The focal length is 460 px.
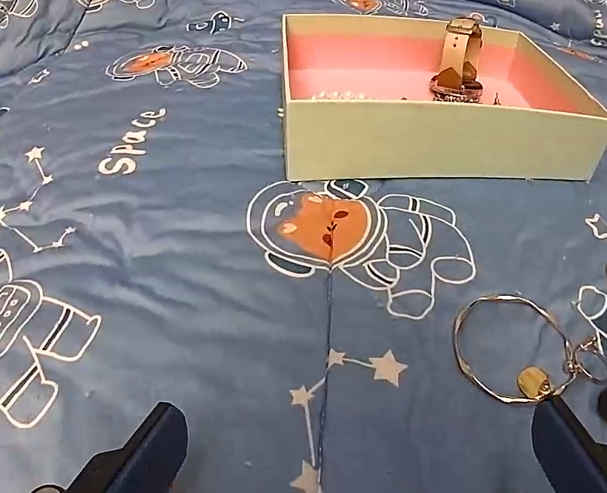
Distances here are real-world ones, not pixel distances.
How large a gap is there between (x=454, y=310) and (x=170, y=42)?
358 millimetres

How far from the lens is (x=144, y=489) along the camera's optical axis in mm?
86

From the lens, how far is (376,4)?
47.7cm

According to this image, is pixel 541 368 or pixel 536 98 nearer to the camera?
pixel 541 368

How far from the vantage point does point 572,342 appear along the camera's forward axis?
0.163m

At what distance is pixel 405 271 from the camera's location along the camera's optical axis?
194 mm

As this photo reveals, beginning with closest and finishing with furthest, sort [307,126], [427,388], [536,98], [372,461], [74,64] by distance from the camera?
1. [372,461]
2. [427,388]
3. [307,126]
4. [536,98]
5. [74,64]

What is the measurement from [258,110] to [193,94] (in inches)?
2.14

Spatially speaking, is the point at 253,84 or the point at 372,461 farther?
the point at 253,84

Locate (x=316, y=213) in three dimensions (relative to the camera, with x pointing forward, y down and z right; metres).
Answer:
(0.222, -0.016, 0.006)

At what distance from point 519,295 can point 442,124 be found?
0.096m

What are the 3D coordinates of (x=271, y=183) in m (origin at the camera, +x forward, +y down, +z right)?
(0.238, -0.033, -0.017)

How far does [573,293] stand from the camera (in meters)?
0.183

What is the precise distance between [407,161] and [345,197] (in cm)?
4.0

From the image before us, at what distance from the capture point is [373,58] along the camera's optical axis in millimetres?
341

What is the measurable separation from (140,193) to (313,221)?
92 mm

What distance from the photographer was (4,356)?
0.492 feet

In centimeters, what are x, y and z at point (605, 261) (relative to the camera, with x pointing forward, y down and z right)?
(19.9, 0.6, 15.5)

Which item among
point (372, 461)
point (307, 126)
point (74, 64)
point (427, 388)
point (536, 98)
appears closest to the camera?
point (372, 461)

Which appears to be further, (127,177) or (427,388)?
(127,177)

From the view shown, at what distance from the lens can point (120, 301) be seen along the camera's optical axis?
17.4 cm

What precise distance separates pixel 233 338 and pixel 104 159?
0.153 meters

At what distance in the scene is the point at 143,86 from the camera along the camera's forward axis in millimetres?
318
